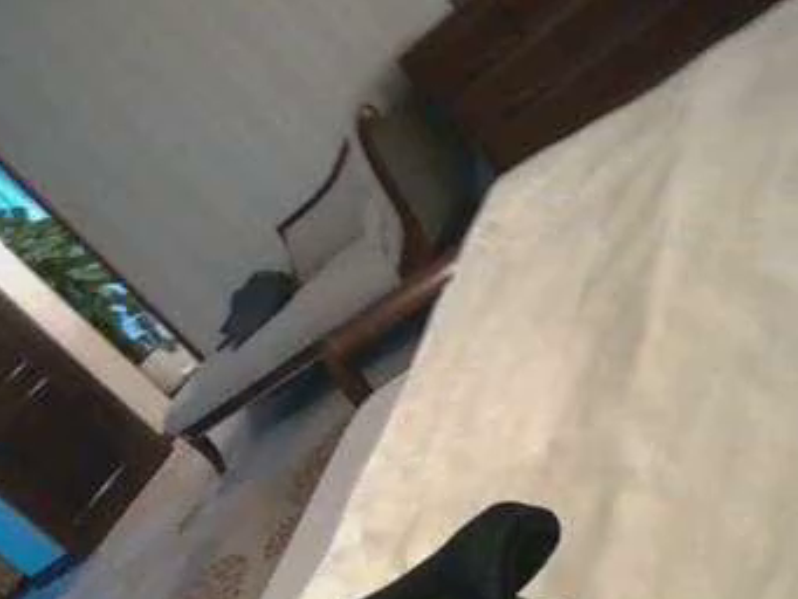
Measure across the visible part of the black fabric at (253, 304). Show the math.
Physical span ≈ 42.0 cm
Edges: (223, 335), (284, 274)
Span in the image = sqrt((284 - 223)^2 + (335 - 274)^2) = 86 px
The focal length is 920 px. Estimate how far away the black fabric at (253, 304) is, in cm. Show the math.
Distance from the camera = focal length * physical span / span in the image = 920 * 42.0 / 86 = 449.3 cm
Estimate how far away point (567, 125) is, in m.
3.11
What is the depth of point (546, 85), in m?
3.06
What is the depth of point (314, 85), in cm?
377.8
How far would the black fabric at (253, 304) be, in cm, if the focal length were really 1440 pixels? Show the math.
Distance from the camera = focal length * physical span / span in the image = 1440 * 42.0 / 86 = 703.3 cm
